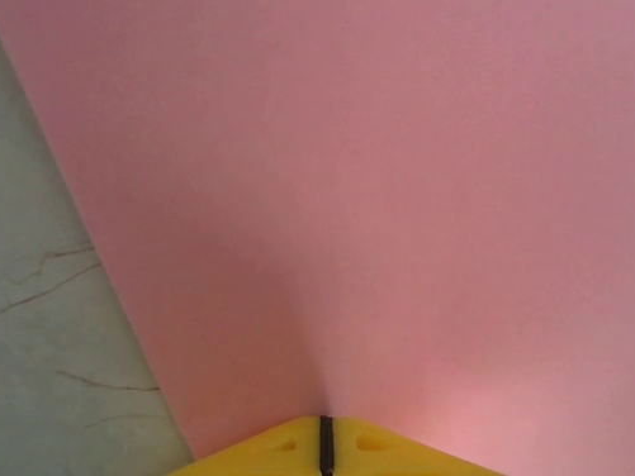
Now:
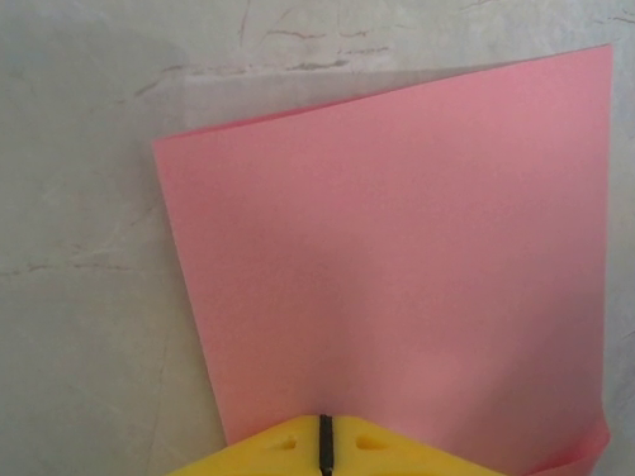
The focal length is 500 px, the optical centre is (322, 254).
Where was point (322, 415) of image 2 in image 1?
on the gripper
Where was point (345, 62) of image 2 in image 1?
out of view
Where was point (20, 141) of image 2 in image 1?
out of view
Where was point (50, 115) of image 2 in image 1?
out of view
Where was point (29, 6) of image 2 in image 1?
out of view
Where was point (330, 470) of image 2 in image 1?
on the gripper
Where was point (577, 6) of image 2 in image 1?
out of view
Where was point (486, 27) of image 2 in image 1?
out of view
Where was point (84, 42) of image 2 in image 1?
out of view
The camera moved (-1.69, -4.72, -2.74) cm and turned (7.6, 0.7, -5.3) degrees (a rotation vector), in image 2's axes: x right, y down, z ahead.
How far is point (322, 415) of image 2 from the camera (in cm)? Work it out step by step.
Same point in image 1: it moves with the camera, so can't triangulate
Depth ≈ 8.8 cm
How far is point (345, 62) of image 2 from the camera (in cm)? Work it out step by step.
Same point in image 1: out of view, so can't triangulate
Depth ≈ 7.8 cm
